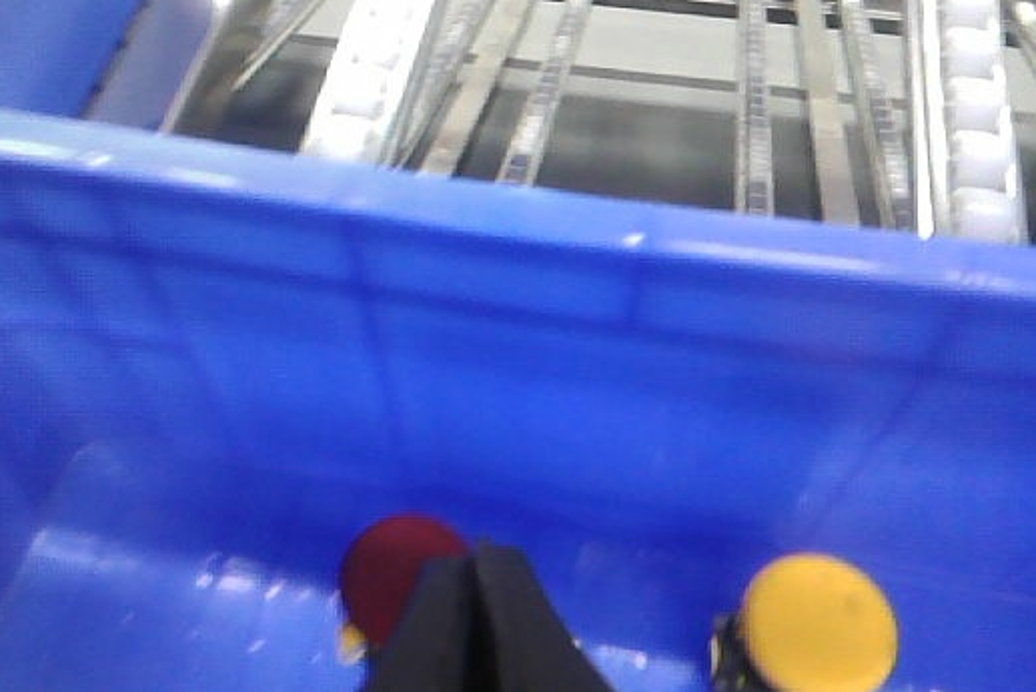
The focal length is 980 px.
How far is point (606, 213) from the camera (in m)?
0.216
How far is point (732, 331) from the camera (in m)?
0.230
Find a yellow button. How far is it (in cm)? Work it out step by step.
Pixel: (816, 620)
Endpoints: (754, 663), (882, 595)
Span in pixels = sqrt((882 - 754)**2 + (663 - 595)**2) = 145 px
Physical span ~ 3.7 cm
Depth = focal length * physical span / span in pixels = 980 * 3.7 / 145 = 25.0 cm
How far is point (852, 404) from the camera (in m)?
0.245
